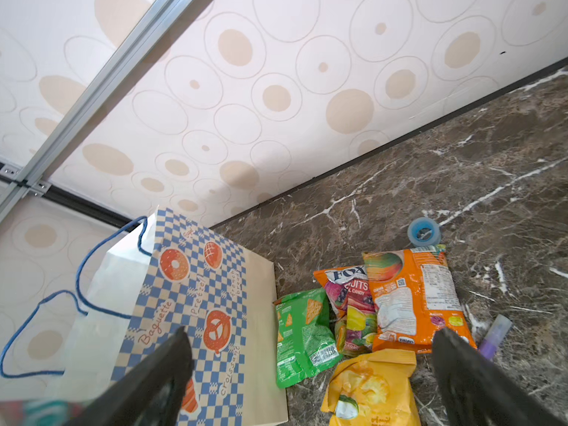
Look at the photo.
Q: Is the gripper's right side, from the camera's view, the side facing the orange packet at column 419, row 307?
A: Yes.
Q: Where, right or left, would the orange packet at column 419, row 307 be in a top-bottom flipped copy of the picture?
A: Right.
